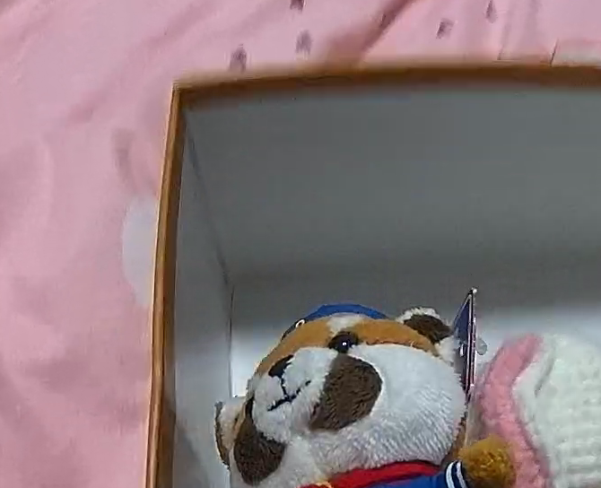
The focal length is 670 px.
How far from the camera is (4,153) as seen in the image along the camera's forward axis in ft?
1.014

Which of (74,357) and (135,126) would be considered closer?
(74,357)

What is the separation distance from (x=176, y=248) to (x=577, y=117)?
0.154 m

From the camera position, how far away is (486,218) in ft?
0.924

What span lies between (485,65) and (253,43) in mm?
205

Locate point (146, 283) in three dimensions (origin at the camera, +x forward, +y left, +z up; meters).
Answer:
(0.273, 0.064, -0.015)

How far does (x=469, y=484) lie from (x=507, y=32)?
40.6 centimetres

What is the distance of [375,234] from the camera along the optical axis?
0.287 metres

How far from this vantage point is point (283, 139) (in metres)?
0.243

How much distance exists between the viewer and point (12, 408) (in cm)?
22.8

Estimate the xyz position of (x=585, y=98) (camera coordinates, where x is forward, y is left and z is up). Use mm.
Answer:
(229, -103, 58)

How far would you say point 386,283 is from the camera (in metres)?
0.304

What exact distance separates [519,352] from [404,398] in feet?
0.156

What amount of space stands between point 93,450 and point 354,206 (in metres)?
0.140

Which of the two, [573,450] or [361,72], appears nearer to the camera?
[573,450]

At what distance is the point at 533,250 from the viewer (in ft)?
0.979

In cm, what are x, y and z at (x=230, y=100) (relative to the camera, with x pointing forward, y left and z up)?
(23.0, 2.5, 5.1)

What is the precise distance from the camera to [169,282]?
0.188 m

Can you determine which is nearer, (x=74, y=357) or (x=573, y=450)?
(x=573, y=450)

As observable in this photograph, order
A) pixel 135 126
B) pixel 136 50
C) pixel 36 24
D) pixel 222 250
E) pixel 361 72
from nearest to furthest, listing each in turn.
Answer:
pixel 361 72
pixel 222 250
pixel 135 126
pixel 136 50
pixel 36 24

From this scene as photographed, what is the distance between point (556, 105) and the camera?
0.761 feet

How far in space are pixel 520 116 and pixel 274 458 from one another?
159 millimetres

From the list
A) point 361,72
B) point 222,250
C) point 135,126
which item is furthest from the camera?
point 135,126
